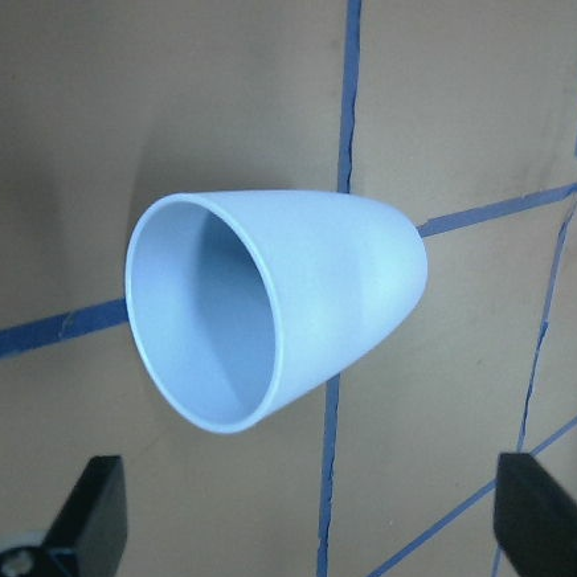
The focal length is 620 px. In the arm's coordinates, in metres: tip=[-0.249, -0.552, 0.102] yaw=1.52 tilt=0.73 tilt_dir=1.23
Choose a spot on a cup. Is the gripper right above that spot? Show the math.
Cup: pixel (244, 338)
Spot straight below the gripper: (135, 348)
Offset right in the picture: about 0.042 m
Offset up in the picture: about -0.005 m
Picture right, in the arm's axes = (cos(yaw), sin(yaw)) = (cos(1.52), sin(1.52)) = (0.051, 0.999)
Picture up, in the arm's axes = (-sin(yaw), cos(yaw)) = (-0.999, 0.051)
Move = offset right * picture right + offset up * picture up = 0.042 * (0.051, 0.999) + (-0.005) * (-0.999, 0.051) = (0.007, 0.042) m
Target = tip + move = (-0.249, -0.552) + (0.007, 0.042) = (-0.242, -0.510) m
Distance to move = sqrt(0.007^2 + 0.042^2) = 0.043 m
Lined up (within 0.02 m)? 0.043 >= 0.02, so no
